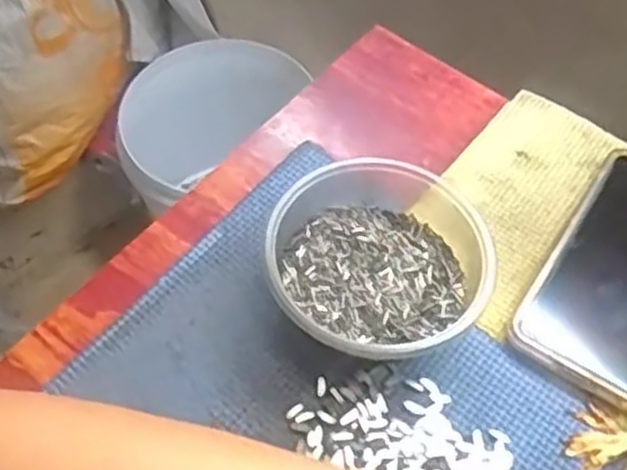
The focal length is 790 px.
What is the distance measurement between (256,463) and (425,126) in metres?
0.312

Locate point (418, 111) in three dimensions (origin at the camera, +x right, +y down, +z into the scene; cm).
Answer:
(7.0, -8.3, 54.1)

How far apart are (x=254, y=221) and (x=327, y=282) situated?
72mm

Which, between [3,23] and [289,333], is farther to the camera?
[3,23]

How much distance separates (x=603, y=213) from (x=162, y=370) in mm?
269

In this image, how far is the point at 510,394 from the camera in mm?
414

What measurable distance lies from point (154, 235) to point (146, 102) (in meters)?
0.726

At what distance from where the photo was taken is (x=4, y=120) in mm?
975

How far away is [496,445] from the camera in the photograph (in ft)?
1.302

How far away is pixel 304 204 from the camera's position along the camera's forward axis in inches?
16.99

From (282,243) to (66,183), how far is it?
0.793 m

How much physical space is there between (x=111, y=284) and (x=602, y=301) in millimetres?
272

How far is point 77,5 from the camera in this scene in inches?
40.11

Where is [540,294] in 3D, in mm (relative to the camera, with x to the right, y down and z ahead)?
(124, 33, 442)

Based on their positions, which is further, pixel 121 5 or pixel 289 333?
pixel 121 5

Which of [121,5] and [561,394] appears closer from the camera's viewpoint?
[561,394]

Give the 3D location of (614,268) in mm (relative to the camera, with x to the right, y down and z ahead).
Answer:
(166, 19, 450)

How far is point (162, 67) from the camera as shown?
3.581ft

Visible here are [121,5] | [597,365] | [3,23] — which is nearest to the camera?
[597,365]

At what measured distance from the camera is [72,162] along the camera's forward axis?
1064 millimetres

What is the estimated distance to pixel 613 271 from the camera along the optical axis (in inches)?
17.69

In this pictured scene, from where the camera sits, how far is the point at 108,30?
3.507ft

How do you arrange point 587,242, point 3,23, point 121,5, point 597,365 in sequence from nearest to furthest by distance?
point 597,365, point 587,242, point 3,23, point 121,5
